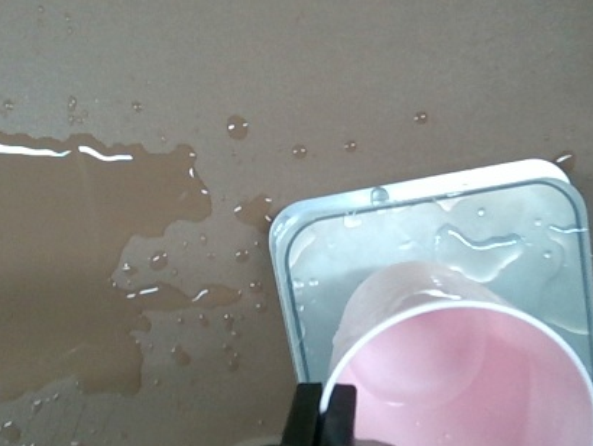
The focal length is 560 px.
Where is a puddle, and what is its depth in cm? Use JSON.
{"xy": [23, 220], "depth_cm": 27.5}
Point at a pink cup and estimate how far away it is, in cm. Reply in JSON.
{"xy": [463, 380], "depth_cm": 23.0}
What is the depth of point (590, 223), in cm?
28.9
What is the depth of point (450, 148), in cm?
28.1
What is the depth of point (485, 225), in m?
0.25
